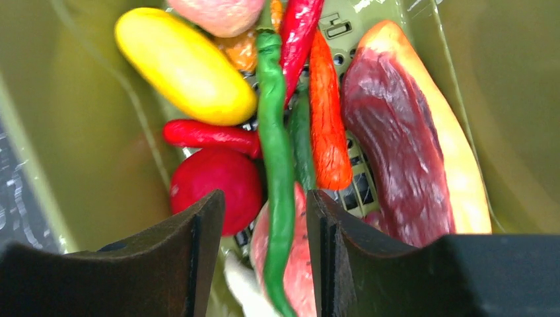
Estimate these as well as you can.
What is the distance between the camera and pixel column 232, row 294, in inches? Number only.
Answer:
10.9
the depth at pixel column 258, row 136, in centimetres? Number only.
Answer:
24.6
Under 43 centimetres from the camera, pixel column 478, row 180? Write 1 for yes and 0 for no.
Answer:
1
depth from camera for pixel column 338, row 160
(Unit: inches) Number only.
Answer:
9.5
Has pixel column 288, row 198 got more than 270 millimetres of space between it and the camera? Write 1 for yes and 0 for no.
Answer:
0
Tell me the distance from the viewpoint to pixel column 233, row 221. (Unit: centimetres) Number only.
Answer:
22.1
